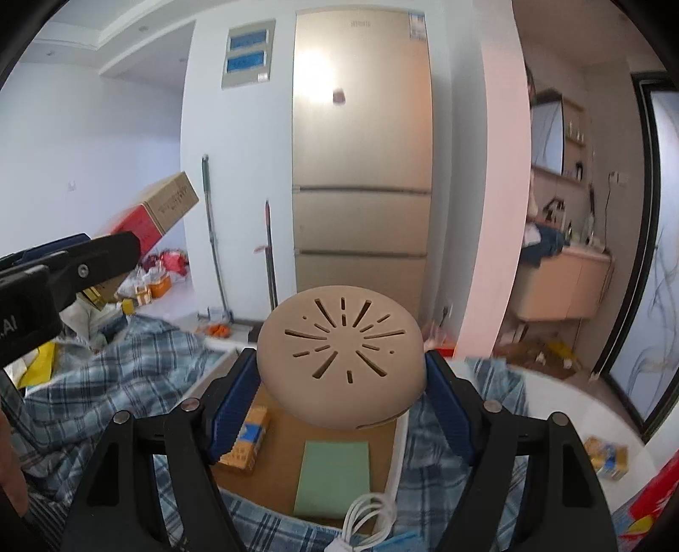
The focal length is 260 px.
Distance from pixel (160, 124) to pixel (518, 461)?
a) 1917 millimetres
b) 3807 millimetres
b) 3807 millimetres
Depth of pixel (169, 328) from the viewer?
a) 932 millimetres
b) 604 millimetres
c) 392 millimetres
c) 392 millimetres
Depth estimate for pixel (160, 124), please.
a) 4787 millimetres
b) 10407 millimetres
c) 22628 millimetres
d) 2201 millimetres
d) 2201 millimetres
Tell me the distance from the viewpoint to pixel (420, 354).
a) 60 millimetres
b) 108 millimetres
b) 108 millimetres
